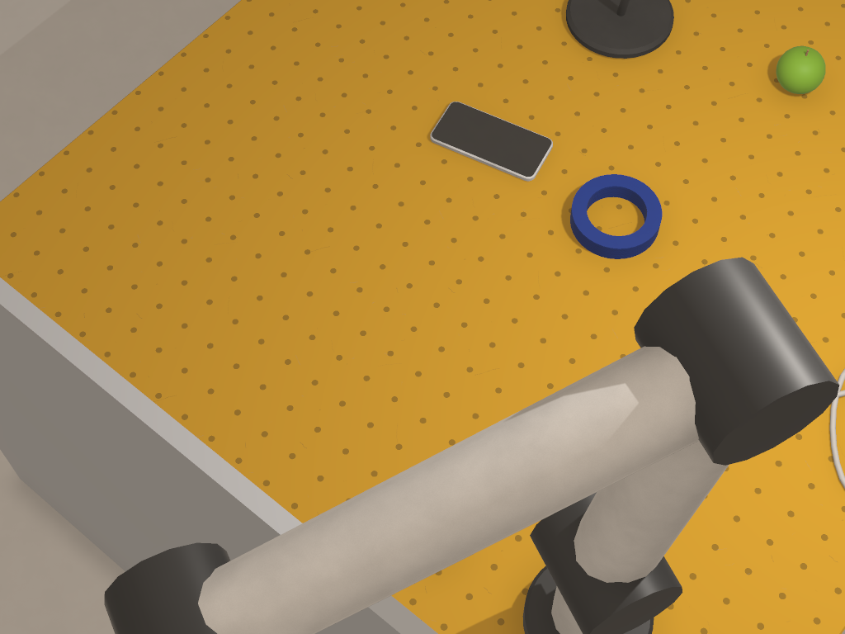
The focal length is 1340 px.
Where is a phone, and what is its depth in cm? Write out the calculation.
Position in the image: (492, 140)
Edge pixels: (440, 119), (543, 161)
Size in pixels = sqrt((543 - 440)**2 + (161 - 119)**2) = 111 px
Physical size ~ 15.0 cm
Distance from the camera = focal length * physical size / size in pixels = 1340 * 15.0 / 111 = 181.1 cm
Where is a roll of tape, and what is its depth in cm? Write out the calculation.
Position in the image: (606, 241)
Edge pixels: (571, 209), (660, 224)
Size in pixels = sqrt((660 - 571)**2 + (224 - 209)**2) = 90 px
Physical size ~ 11.2 cm
Distance from the camera = focal length * physical size / size in pixels = 1340 * 11.2 / 90 = 166.8 cm
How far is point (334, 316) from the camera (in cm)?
164.2
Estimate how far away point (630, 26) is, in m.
1.849
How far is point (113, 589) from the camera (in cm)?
104.8
